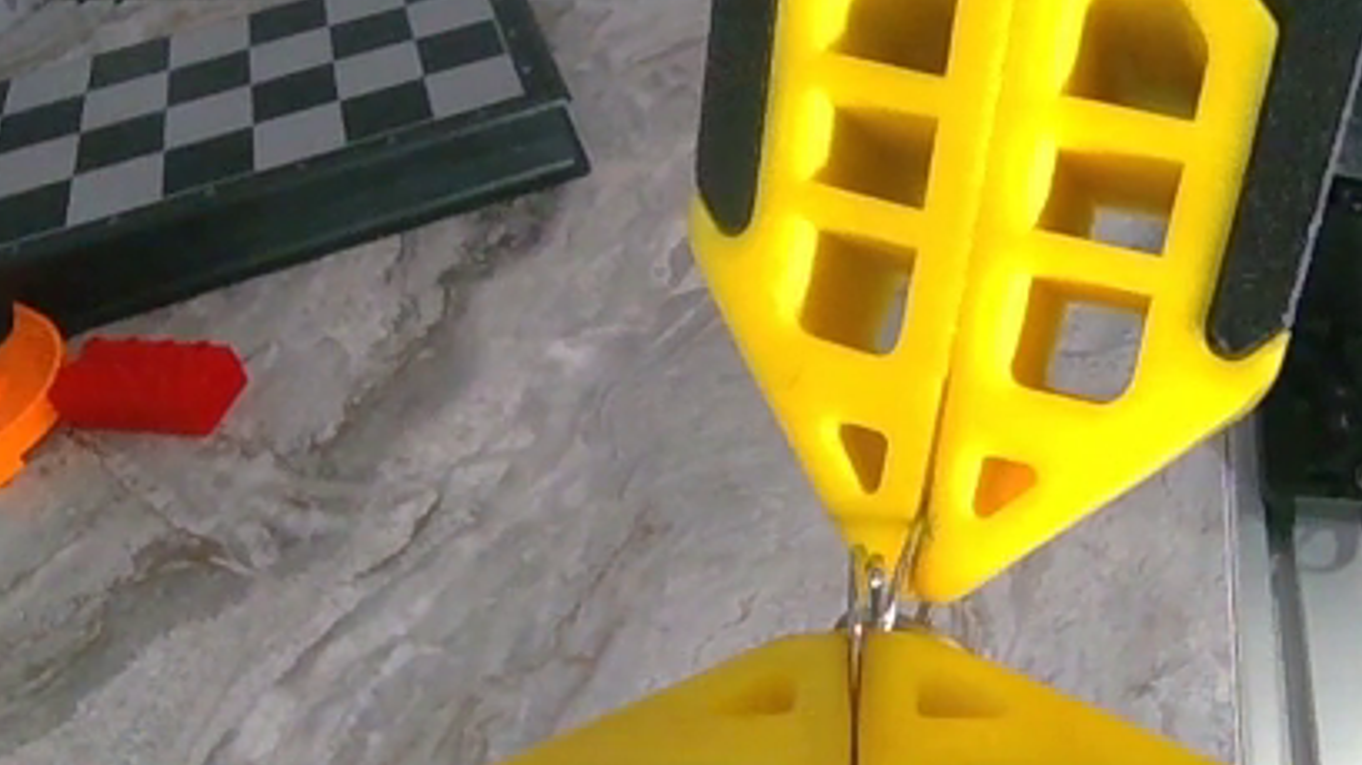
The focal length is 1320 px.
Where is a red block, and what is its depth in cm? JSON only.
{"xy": [128, 385], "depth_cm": 50.1}
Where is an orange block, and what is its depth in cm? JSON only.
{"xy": [1, 419], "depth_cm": 49.6}
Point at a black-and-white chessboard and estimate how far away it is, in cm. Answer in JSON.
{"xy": [402, 101], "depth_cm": 59.7}
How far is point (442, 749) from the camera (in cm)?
38.4
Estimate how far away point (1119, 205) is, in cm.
11.1
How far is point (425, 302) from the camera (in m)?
0.55
